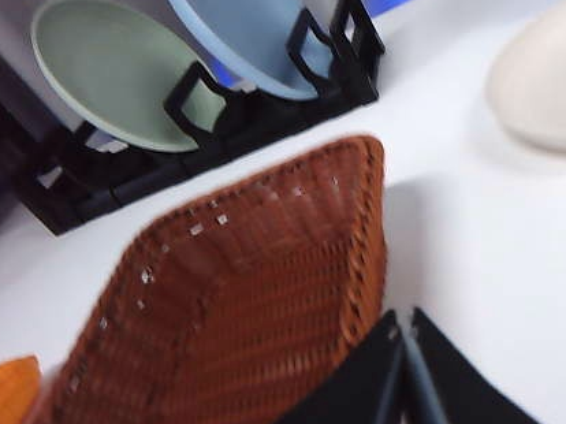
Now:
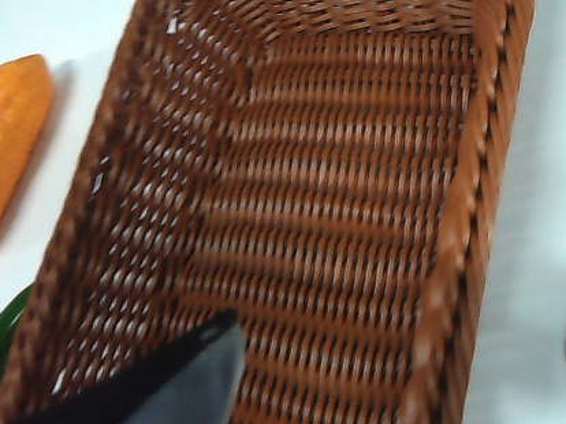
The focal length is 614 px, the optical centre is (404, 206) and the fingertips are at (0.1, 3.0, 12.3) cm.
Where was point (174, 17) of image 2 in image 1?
[146, 273]
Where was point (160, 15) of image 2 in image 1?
[135, 272]
